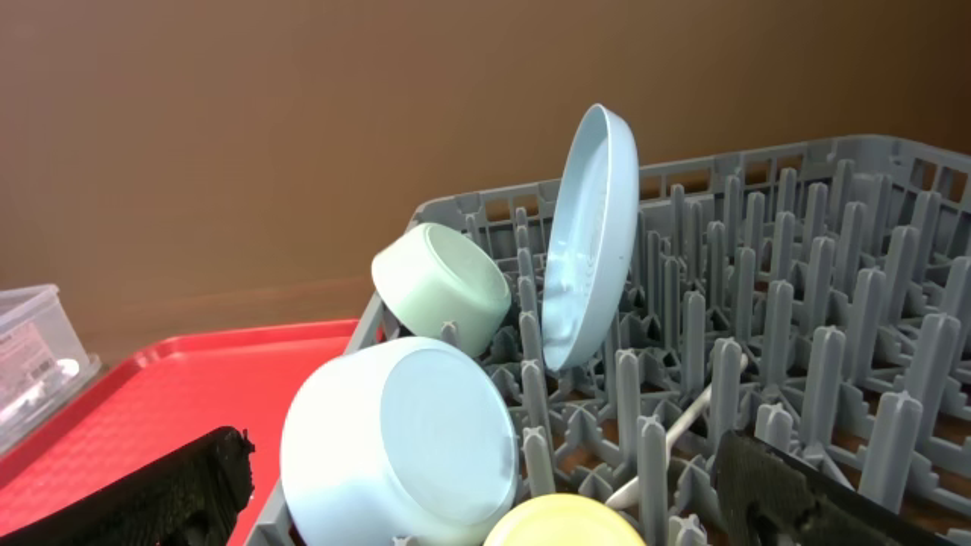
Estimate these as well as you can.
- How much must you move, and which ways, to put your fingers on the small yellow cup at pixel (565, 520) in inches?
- Right by 1.1 inches, down by 3.0 inches, forward by 1.8 inches.
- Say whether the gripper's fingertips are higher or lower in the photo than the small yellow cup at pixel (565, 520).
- Higher.
